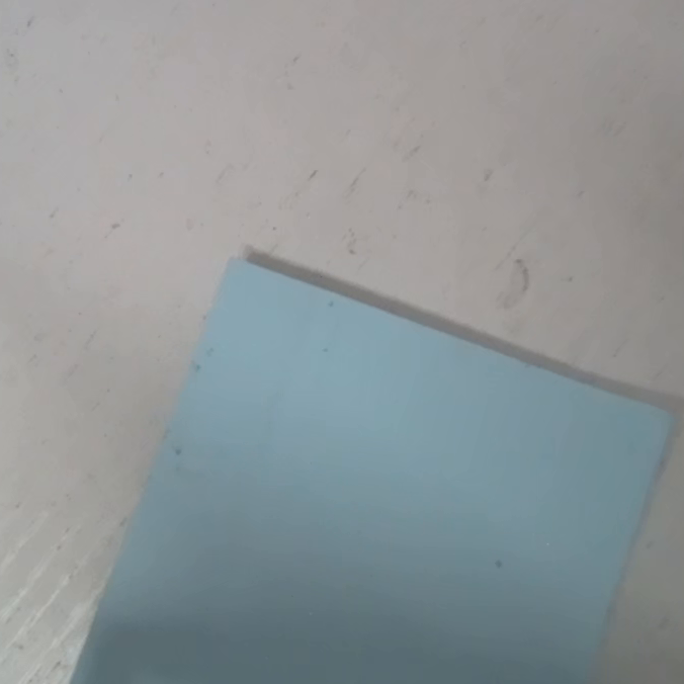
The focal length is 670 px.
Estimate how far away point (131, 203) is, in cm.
13.8
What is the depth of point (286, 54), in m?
0.136
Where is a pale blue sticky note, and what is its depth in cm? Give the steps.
Location: (354, 612)
Edge pixels: (134, 516), (588, 676)
Size in the image = √((588 − 134)² + (676 − 516)²) = 481 px
True size ≈ 7.9 cm
Distance = focal length × true size ÷ size in the image = 670 × 7.9 ÷ 481 = 11.0 cm
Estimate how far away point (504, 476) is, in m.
0.115
